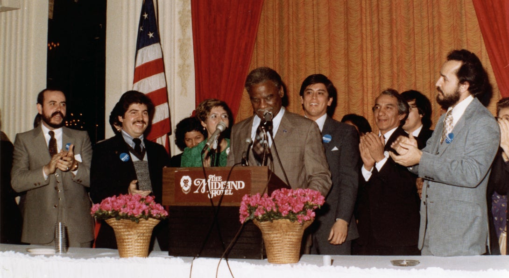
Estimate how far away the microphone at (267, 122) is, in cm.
253.9
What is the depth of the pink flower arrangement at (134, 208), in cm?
260.5
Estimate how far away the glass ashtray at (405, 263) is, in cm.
224.6
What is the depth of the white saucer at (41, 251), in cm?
287.7
